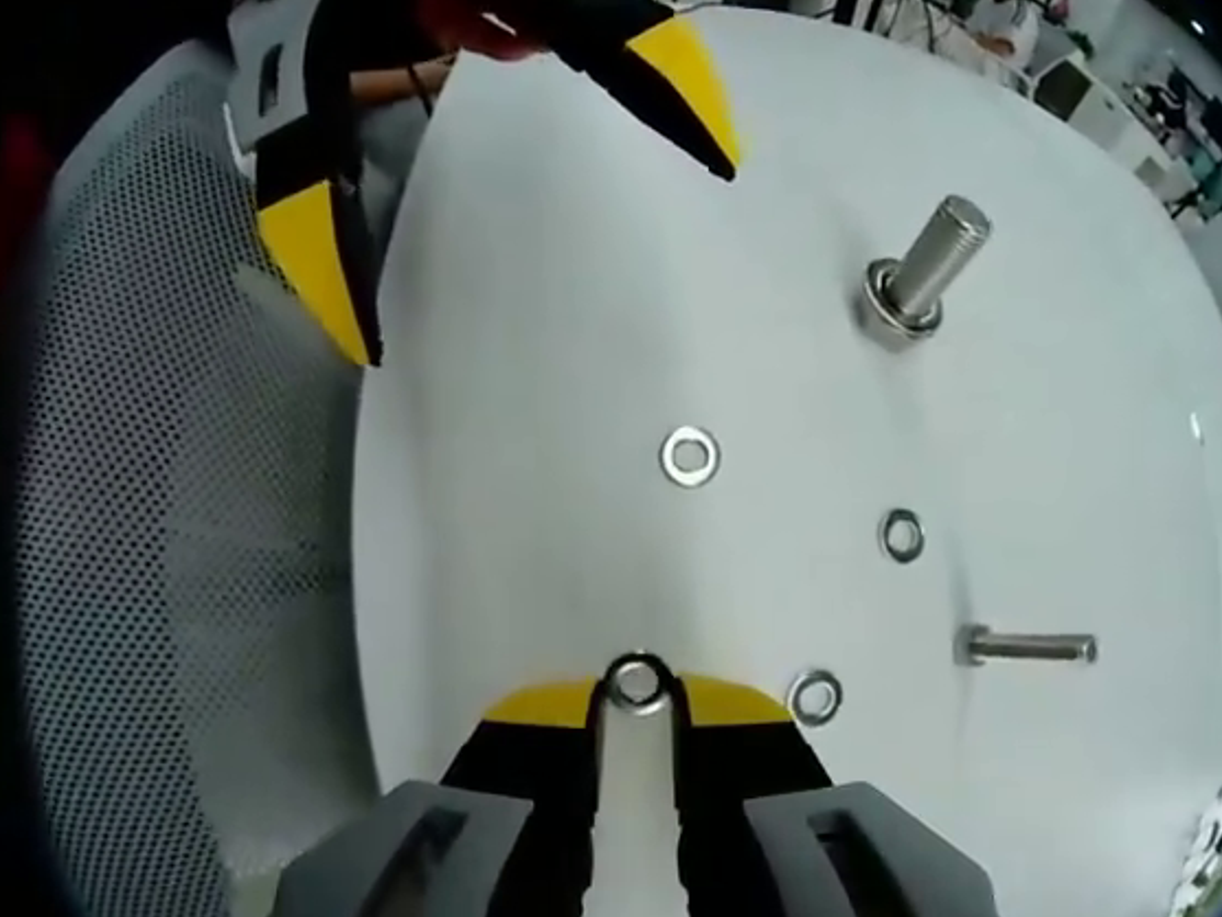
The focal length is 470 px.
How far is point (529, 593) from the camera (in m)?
0.14
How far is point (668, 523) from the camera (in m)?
0.14
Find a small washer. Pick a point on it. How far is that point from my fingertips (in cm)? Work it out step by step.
Where the fingertips would meet: at (632, 690), depth ≈ 12.5 cm
Small washer: at (687, 437), depth ≈ 15.0 cm
Ahead = object depth - fingertip depth = 15.0 - 12.5 = 2.5 cm
Right of the fingertips ≈ 1.8 cm
Down from the fingertips ≈ -7.5 cm
Straight-line distance = sqrt(ahead^2 + right^2 + down^2) = sqrt(2.5^2 + 1.8^2 + (-7.5)^2) = 8.1 cm
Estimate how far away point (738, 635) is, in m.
0.13
